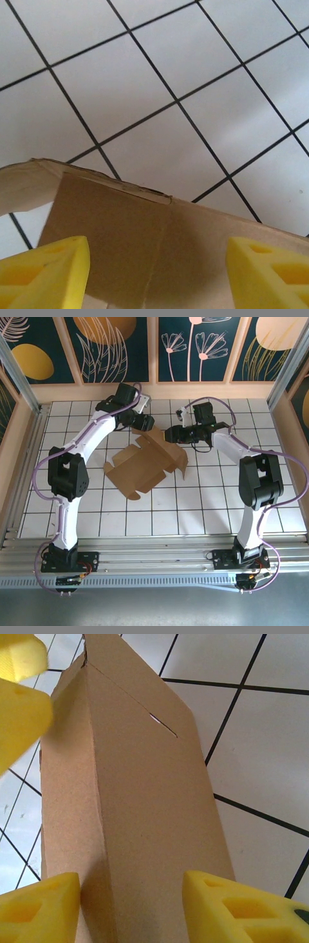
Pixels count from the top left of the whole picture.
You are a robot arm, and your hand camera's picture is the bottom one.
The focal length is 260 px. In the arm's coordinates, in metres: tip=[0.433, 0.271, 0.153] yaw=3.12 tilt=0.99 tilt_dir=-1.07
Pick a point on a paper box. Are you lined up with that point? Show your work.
Paper box: at (131, 814)
Spot straight below the gripper: (130, 885)
Error right in the image ≈ -0.004 m
Error up in the image ≈ 0.029 m
Image right, in the arm's axes = (cos(yaw), sin(yaw)) = (cos(3.12), sin(3.12)) = (-1.000, 0.022)
Image up, in the arm's axes = (-sin(yaw), cos(yaw)) = (-0.022, -1.000)
Move = error right × image right + error up × image up = -0.004 × (-1.000, 0.022) + 0.029 × (-0.022, -1.000) = (0.003, -0.029) m
Goal = tip + move = (0.433, 0.271) + (0.003, -0.029) = (0.436, 0.242) m
Length of the move = √(0.003² + (-0.029)²) = 0.029 m
Lined up (within 0.02 m)? 0.029 ≥ 0.02, so no
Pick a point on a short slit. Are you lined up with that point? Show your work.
Short slit: at (155, 718)
Spot straight below the gripper: (130, 885)
Error right in the image ≈ -0.011 m (measured in the arm's xy plane; from this camera angle, the point appears right of the landing spot)
Error up in the image ≈ 0.103 m
Image right, in the arm's axes = (cos(yaw), sin(yaw)) = (cos(3.12), sin(3.12)) = (-1.000, 0.022)
Image up, in the arm's axes = (-sin(yaw), cos(yaw)) = (-0.022, -1.000)
Move = error right × image right + error up × image up = -0.011 × (-1.000, 0.022) + 0.103 × (-0.022, -1.000) = (0.009, -0.103) m
Goal = tip + move = (0.433, 0.271) + (0.009, -0.103) = (0.442, 0.168) m
Length of the move = √(0.009² + (-0.103)²) = 0.103 m
Lined up (within 0.02 m)? 0.103 ≥ 0.02, so no
